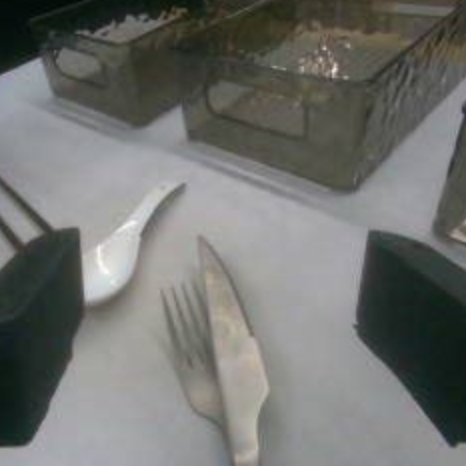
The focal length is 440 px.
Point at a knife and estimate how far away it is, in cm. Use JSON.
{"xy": [245, 389], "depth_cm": 17.8}
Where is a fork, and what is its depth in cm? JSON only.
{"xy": [189, 329], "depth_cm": 22.4}
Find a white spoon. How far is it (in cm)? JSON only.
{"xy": [109, 261], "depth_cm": 26.2}
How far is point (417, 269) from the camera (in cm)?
8.1
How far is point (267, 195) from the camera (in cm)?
29.7
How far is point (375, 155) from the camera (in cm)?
28.4
